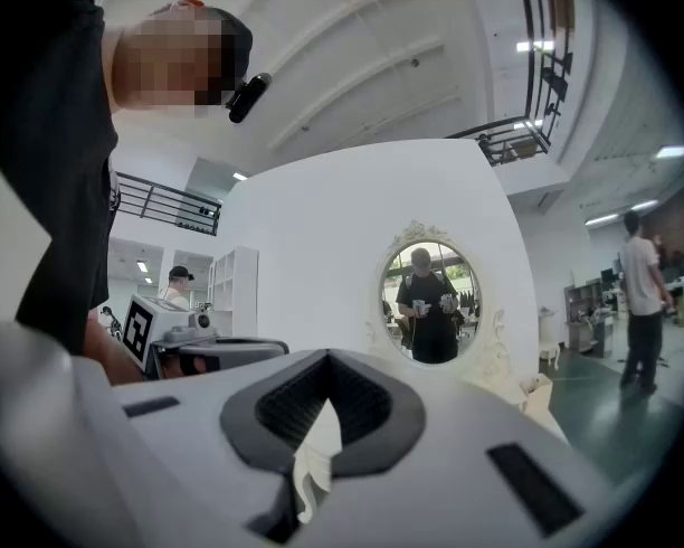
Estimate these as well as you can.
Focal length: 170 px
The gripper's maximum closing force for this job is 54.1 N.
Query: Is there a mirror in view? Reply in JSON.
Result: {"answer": "yes"}
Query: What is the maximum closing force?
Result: The maximum closing force is 54.1 N.
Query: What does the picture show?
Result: A fisheye view from a gripper shows a person standing close by on the left and an ornate oval mirror against a white wall in a large indoor space.
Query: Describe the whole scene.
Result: This is a bright, high-ceilinged indoor space with white walls, upper-level railings and a green floor on the right. A person in dark clothes is close to the camera on the left, near a device with a black-and-white square marker, and other people are farther back. The gripper's dark, pointed jaws are at the bottom, with a pale, curved piece between them.
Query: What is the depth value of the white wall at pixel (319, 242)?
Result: About 113 centimetres.
